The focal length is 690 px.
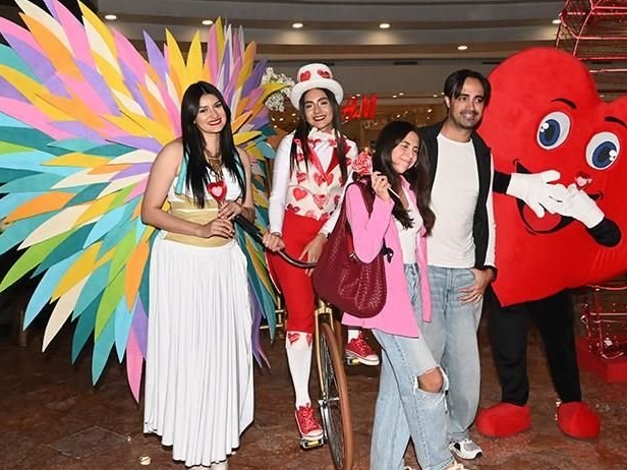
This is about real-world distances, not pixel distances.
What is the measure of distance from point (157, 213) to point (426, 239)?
3.41 feet

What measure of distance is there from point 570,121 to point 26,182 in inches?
90.2

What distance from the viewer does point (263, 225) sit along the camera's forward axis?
352 centimetres

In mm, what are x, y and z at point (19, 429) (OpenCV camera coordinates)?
(-1519, 1010, 3637)

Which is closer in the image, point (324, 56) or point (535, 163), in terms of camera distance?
point (535, 163)

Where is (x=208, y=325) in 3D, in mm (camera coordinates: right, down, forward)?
(-414, 355, 2746)

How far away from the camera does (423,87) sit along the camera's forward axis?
11.1m

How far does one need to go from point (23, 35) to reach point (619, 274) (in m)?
2.73

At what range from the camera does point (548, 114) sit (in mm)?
2985

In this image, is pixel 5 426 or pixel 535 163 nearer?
pixel 535 163

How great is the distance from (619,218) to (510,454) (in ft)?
3.86

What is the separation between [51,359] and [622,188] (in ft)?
12.4

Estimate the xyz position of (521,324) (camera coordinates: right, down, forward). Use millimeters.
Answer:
(944, 404, 3110)

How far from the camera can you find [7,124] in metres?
2.73

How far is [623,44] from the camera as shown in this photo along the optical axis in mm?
3806

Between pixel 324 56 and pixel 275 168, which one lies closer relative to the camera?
pixel 275 168

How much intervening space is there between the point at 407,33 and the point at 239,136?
7.20 m

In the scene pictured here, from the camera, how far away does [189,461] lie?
2.86 metres

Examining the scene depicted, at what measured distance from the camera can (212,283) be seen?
8.98 ft

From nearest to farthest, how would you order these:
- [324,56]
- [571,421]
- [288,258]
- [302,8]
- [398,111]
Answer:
[288,258] → [571,421] → [302,8] → [324,56] → [398,111]

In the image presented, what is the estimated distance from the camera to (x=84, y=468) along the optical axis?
316cm

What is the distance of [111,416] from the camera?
12.4ft

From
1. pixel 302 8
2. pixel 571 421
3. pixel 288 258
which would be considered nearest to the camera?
pixel 288 258
